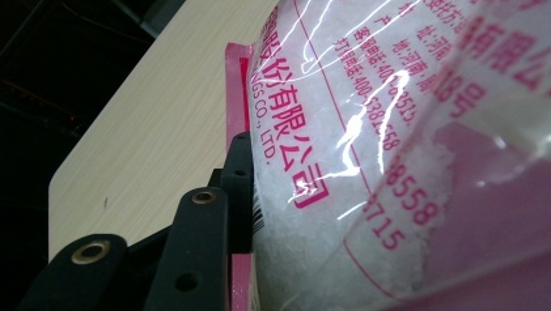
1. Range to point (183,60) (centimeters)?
Somewhere near 37.3 cm.
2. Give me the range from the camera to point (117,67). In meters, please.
I'd estimate 1.691 m.
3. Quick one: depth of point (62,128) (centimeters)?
Approximately 160.0 cm.
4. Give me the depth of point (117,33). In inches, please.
Somewhere near 62.0 in.
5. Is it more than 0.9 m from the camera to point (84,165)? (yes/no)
No.
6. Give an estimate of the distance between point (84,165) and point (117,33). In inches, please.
Close to 58.2 in.
